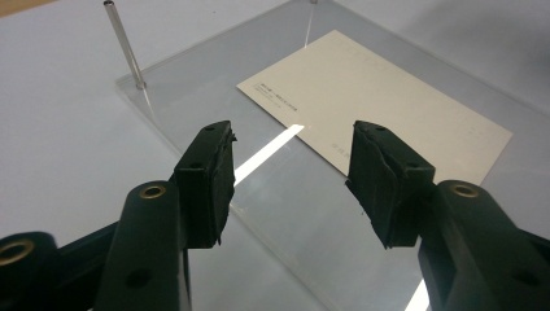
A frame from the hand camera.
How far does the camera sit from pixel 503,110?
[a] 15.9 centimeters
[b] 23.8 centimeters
[b]
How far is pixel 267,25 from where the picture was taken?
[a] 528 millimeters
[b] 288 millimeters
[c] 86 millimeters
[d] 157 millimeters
[b]
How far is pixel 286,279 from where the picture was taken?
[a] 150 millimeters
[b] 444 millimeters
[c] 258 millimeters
[a]
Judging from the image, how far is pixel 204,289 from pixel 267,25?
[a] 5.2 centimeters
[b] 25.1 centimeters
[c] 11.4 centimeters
[b]
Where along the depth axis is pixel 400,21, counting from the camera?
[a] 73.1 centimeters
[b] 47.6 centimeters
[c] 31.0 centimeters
[c]
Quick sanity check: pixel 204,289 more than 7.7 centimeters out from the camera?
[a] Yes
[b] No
[a]
